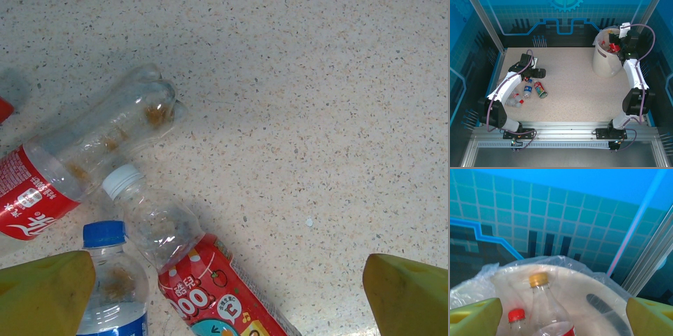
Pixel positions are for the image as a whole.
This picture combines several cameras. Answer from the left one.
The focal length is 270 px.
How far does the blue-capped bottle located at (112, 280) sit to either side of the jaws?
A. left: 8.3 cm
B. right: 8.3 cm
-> A.
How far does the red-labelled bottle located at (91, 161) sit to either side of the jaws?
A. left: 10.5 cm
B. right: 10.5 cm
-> A.
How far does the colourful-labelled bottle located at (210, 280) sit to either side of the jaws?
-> Left: 1.2 cm.
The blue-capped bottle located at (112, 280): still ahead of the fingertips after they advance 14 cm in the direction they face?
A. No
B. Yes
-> A.
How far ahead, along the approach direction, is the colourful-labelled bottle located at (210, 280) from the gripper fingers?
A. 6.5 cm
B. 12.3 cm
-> A.
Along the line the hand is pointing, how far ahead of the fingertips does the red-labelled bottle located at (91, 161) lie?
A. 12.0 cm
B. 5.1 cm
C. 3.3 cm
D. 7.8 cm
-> A.
